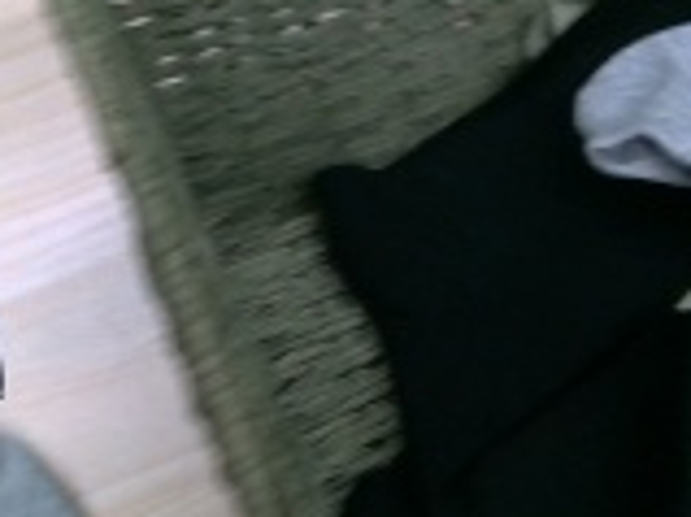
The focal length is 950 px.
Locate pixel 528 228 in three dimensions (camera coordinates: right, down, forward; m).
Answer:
(0.047, -0.008, 0.243)

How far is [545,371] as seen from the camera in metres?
0.228

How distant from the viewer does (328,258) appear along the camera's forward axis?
0.264 metres

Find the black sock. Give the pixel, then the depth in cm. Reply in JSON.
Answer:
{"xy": [536, 323], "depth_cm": 23.2}

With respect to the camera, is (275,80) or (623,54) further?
(275,80)

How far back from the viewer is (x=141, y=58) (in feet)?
0.792

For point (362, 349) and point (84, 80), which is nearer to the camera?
point (84, 80)

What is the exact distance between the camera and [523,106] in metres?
0.257

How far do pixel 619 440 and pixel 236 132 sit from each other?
5.41 inches

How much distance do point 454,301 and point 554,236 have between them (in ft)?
0.101

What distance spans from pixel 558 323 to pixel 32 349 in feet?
0.472

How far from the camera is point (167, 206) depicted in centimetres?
15.2

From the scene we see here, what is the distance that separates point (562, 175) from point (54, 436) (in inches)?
6.01

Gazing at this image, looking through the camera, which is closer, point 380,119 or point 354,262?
point 354,262

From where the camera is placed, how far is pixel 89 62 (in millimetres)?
159

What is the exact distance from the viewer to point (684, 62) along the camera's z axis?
0.788 feet

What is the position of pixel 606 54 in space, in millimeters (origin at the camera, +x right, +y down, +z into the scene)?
(71, -56, 251)

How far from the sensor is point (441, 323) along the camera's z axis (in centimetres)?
23.8
